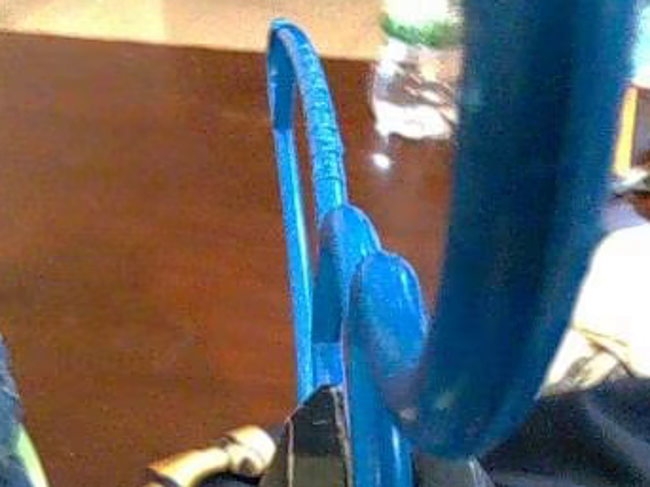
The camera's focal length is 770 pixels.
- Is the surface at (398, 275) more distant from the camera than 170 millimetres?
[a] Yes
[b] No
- b
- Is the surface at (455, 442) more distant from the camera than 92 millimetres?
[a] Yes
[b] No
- b
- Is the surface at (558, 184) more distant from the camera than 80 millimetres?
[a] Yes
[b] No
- b
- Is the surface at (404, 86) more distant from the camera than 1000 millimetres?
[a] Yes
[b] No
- b
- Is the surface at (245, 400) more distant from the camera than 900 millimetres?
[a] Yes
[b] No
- b
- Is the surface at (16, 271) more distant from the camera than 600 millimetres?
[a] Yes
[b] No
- b
